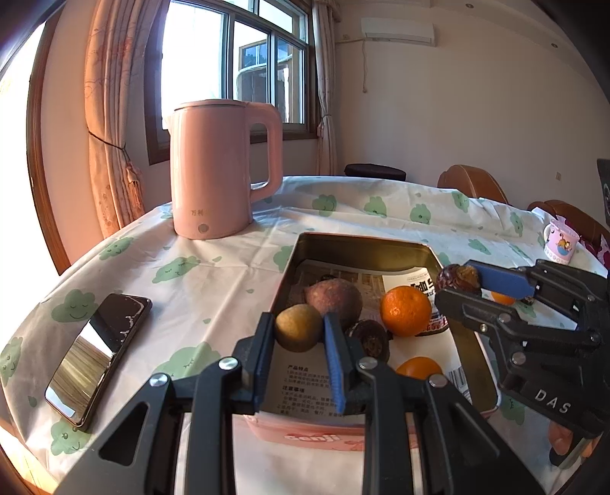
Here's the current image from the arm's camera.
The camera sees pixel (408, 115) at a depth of 189.5cm.
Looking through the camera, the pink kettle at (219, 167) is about 30.8cm away.
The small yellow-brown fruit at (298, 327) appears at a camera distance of 10.7cm.
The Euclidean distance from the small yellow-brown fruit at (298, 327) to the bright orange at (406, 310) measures 10.4cm.
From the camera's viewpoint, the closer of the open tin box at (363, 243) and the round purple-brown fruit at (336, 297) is the round purple-brown fruit.
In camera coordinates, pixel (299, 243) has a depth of 24.9cm.
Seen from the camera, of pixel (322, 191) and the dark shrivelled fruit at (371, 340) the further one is pixel (322, 191).
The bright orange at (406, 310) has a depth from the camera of 16.7cm.
